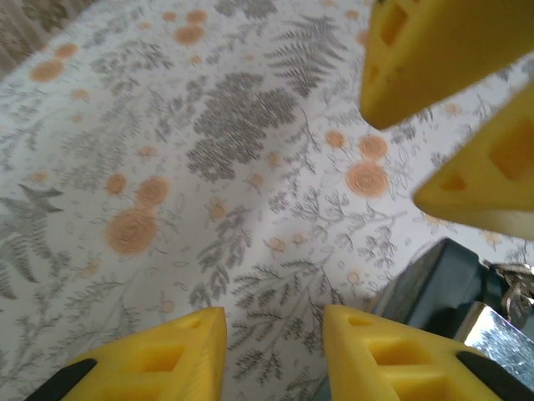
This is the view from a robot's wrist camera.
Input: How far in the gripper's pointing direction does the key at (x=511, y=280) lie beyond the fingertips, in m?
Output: In the gripper's forward direction, the gap from the tips to the key at (x=511, y=280) measures 0.035 m.
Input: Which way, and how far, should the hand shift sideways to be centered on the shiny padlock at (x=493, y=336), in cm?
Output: Lining my fingers up with the shiny padlock at (x=493, y=336) takes a sideways move of 7.5 cm right.
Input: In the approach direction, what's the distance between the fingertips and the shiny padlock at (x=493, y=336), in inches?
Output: In the pointing direction, the distance still to close between the jaws and the shiny padlock at (x=493, y=336) is 0.4 in.
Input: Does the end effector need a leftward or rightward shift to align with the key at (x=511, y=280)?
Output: To reach the key at (x=511, y=280), the hand has to go right.
